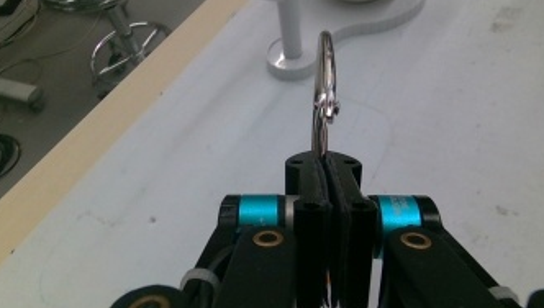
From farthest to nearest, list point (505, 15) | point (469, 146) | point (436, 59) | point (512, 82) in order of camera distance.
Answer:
point (505, 15), point (436, 59), point (512, 82), point (469, 146)

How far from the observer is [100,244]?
0.976ft

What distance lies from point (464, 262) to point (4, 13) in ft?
7.28

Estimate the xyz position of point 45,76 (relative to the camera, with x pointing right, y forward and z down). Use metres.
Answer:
(-0.917, 1.476, -0.314)

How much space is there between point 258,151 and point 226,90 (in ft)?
0.29

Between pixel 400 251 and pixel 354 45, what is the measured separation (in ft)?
1.19

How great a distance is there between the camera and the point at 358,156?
1.025 ft

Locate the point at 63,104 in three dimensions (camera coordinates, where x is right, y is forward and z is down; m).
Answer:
(-0.784, 1.367, -0.187)

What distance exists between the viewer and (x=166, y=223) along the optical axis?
0.985 ft

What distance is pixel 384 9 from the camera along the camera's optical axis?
402 mm

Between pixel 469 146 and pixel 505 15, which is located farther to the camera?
pixel 505 15

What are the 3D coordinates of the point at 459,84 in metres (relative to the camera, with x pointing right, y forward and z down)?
(0.184, 0.344, -0.068)

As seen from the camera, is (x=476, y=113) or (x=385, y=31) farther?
(x=385, y=31)

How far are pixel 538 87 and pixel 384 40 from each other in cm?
15.7

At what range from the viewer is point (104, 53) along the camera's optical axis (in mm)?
1436

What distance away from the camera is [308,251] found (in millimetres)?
80

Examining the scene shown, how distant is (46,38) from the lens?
1.62 meters

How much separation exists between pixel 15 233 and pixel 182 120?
0.597 ft

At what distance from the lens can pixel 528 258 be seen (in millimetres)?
245

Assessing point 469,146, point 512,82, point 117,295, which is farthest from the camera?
point 512,82

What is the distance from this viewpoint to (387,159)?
306 millimetres

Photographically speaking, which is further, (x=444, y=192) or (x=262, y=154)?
(x=262, y=154)

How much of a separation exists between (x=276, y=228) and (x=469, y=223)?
9.70 inches
